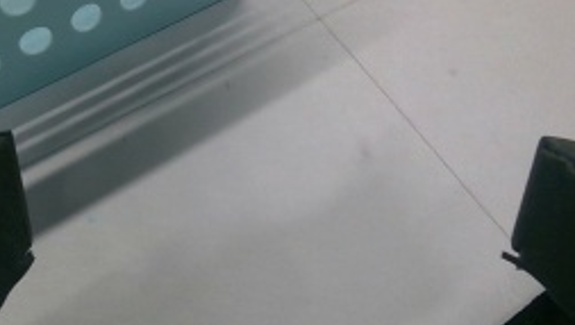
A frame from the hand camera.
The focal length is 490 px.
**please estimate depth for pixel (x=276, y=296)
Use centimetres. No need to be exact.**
13

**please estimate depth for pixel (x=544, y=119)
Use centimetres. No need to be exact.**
17

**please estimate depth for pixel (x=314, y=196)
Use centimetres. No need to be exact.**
14

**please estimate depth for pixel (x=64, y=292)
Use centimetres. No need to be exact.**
12

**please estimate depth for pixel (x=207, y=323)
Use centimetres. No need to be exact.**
12

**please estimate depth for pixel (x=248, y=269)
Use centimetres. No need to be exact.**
13

